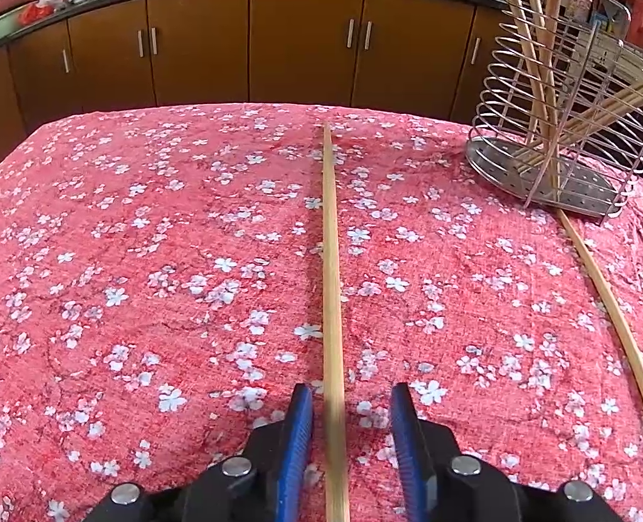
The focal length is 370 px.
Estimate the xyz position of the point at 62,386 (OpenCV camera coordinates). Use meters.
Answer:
(-0.105, 0.046, 0.117)

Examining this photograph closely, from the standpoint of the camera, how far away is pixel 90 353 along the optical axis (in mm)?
129

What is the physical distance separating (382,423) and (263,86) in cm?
130.7

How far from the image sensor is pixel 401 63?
1.131 m

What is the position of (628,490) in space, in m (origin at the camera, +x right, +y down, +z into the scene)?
(0.122, 0.089, 0.089)

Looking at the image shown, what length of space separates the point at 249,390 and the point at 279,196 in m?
0.116

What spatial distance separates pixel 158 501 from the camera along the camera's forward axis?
66 millimetres

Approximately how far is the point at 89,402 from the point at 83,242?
0.098 m

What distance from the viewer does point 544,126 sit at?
20.0 centimetres

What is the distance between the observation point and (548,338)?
0.475 ft

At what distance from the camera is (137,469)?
0.099 metres

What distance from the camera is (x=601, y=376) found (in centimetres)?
13.0

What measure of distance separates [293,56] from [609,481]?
1316 millimetres

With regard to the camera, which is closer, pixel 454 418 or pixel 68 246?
pixel 454 418

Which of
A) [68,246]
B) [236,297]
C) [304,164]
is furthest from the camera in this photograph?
[304,164]

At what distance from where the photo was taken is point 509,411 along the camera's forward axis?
119 mm

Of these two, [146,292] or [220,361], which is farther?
[146,292]

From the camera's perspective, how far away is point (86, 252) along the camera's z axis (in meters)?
0.171

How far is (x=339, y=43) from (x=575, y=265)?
3.837ft

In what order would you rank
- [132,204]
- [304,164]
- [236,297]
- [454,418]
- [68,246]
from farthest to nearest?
[304,164]
[132,204]
[68,246]
[236,297]
[454,418]

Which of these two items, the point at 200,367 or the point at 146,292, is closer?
the point at 200,367

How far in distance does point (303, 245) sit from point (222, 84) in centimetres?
125.3

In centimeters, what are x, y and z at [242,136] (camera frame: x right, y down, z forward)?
(-5.8, -9.1, 25.8)
